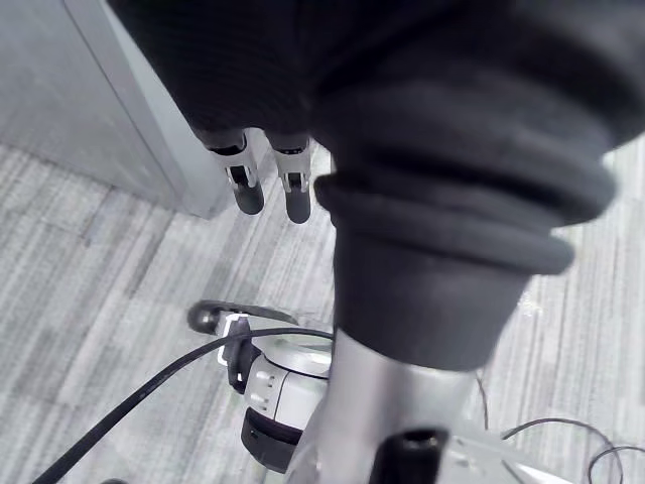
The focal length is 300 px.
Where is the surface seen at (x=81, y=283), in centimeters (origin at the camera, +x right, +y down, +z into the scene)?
(-43.2, 5.4, 52.3)

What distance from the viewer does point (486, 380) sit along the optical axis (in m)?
0.645

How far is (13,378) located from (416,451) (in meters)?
0.672

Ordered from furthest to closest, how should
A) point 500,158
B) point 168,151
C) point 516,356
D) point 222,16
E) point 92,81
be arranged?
point 516,356 → point 168,151 → point 92,81 → point 500,158 → point 222,16

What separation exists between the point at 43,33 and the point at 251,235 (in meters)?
0.392

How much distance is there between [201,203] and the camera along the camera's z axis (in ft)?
1.685

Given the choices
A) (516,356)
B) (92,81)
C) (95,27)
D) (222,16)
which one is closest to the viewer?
(222,16)

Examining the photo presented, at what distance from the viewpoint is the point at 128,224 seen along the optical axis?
552 mm

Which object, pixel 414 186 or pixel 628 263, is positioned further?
pixel 628 263

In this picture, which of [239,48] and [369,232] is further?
[369,232]

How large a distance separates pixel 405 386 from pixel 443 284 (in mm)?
37

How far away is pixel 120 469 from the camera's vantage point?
490 millimetres

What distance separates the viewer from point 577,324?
2.352 feet

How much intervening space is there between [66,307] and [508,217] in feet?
2.186

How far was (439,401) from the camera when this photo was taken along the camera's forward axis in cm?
10.0

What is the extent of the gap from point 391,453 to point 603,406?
0.877 meters

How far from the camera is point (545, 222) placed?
3.33 inches

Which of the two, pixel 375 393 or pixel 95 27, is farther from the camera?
pixel 95 27

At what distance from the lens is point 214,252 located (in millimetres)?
571

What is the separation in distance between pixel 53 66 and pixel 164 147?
0.357 feet

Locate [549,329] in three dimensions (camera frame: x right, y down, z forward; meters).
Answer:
(0.491, 0.175, 0.698)

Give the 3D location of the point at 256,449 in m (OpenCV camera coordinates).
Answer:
(-0.069, 0.178, 0.277)

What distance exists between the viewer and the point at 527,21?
6.1cm
